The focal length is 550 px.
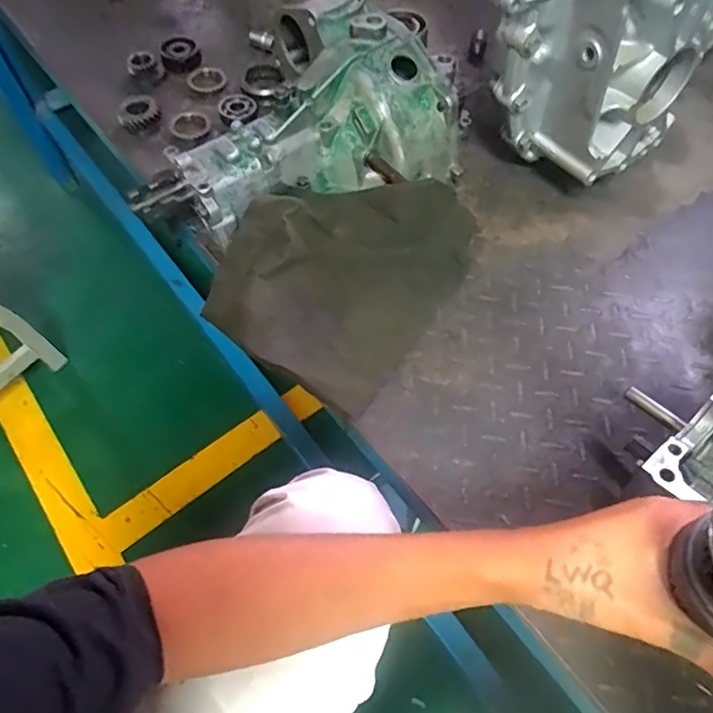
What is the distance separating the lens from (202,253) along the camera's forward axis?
0.72 metres

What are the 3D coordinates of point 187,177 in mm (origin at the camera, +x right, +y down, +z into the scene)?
(-181, -192, 591)

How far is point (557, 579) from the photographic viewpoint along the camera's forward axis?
0.31 metres

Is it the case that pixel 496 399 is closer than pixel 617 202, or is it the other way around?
pixel 496 399

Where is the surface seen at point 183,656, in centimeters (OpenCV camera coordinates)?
(-10.9, 18.9, 34.7)

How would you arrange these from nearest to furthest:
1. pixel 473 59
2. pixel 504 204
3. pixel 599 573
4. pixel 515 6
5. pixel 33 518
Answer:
pixel 599 573 < pixel 515 6 < pixel 504 204 < pixel 473 59 < pixel 33 518

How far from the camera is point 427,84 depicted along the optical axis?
2.033ft

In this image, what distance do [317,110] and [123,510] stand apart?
91.2 centimetres

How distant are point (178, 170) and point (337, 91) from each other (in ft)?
0.65

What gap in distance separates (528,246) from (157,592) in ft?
1.74

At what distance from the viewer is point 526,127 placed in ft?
2.12

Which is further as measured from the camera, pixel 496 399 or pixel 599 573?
pixel 496 399

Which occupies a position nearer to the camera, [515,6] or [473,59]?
[515,6]

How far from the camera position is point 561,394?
0.55m

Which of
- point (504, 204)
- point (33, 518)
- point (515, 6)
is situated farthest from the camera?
point (33, 518)

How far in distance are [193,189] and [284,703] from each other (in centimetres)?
50.2

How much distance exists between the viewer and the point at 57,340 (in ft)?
4.37

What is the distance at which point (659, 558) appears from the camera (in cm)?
30.5

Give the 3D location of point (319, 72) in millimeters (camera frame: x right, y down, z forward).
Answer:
(-43, -335, 648)

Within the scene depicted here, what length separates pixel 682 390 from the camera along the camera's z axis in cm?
54.9

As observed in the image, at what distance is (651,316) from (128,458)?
3.642 feet

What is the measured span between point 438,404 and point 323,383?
0.12 meters

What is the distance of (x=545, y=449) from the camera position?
0.52m
